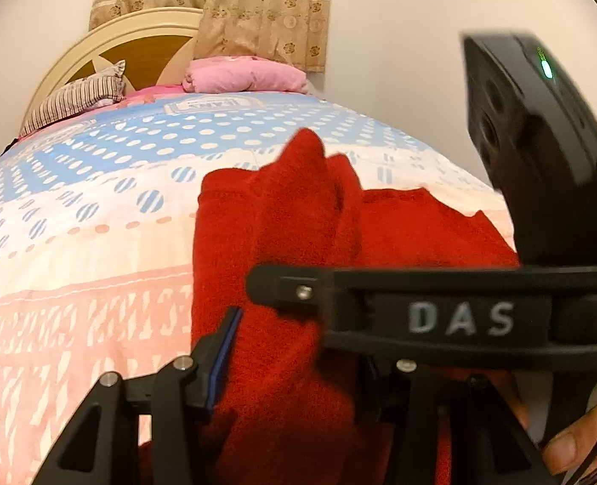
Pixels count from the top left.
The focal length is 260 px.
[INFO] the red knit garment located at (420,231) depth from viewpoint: 8.5 in.
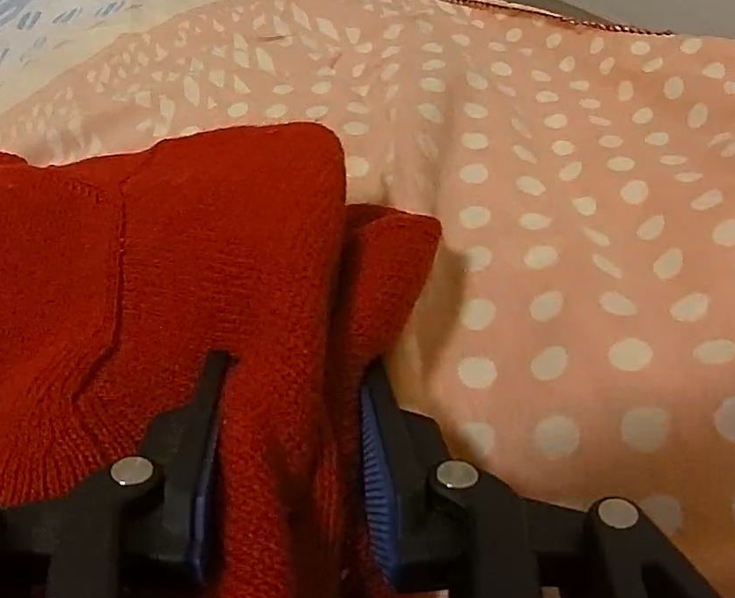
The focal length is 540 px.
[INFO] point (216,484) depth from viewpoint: 3.3 in.
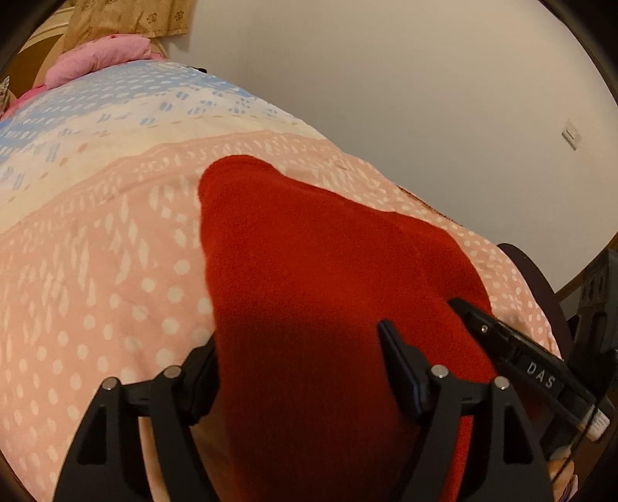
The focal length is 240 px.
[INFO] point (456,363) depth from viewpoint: 3.6 in.
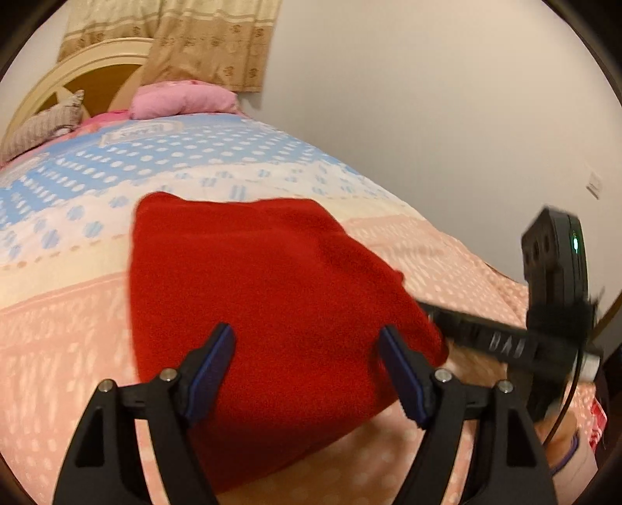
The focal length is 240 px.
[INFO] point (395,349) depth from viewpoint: 3.7 in.
